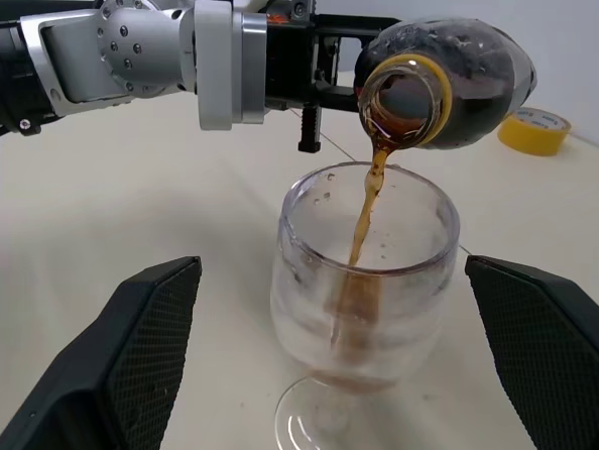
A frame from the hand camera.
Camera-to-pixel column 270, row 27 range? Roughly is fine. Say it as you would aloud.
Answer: One hundred eighty-four millimetres.
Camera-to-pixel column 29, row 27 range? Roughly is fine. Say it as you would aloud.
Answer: Two hundred three millimetres.
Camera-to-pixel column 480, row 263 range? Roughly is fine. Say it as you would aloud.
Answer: Ninety-eight millimetres.
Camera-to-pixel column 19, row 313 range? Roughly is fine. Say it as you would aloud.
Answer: Two hundred eighty-nine millimetres.
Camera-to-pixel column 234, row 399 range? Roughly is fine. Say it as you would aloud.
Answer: Two hundred forty-eight millimetres.
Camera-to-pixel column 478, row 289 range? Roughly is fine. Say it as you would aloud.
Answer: Ninety-nine millimetres.
